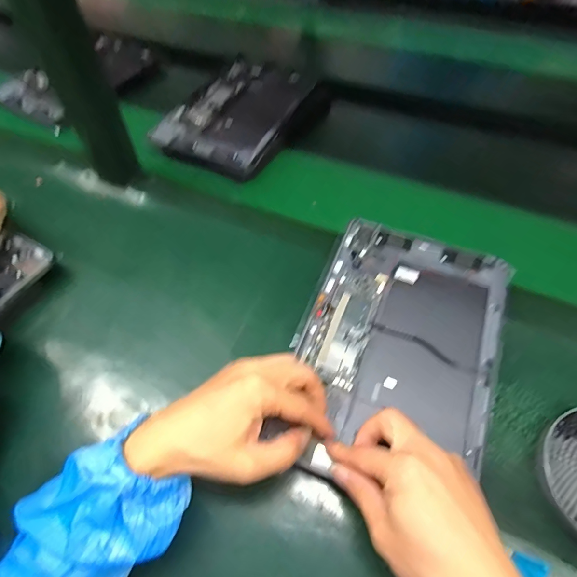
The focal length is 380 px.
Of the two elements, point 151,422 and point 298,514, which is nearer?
point 151,422

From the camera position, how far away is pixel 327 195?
508 mm

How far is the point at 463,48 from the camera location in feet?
3.088

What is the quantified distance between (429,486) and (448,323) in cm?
17.3

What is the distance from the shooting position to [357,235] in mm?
415

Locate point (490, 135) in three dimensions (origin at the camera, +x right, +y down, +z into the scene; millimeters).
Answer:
(381, -289, 718)

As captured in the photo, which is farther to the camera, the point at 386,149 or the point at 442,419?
the point at 386,149

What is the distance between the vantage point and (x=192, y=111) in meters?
0.578

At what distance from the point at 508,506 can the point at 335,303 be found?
21.2 cm

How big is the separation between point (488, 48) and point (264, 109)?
2.351 feet

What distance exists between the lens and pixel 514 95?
92.7 cm

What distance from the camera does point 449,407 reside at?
12.58 inches

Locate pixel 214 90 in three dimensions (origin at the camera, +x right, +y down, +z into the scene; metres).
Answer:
(-0.117, -0.315, 0.606)

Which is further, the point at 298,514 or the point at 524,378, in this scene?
the point at 524,378

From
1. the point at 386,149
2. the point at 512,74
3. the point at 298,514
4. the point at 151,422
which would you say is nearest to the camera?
the point at 151,422

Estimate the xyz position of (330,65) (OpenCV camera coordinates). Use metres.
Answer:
(0.103, -0.552, 0.943)

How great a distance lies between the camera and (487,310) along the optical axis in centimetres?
36.1

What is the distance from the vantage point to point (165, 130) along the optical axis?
1.839ft

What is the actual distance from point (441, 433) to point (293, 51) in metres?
0.937

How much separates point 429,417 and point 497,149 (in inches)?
24.58

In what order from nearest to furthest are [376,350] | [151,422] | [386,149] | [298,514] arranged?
[151,422]
[298,514]
[376,350]
[386,149]

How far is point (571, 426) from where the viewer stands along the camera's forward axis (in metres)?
0.321

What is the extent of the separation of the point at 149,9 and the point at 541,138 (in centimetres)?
116.8
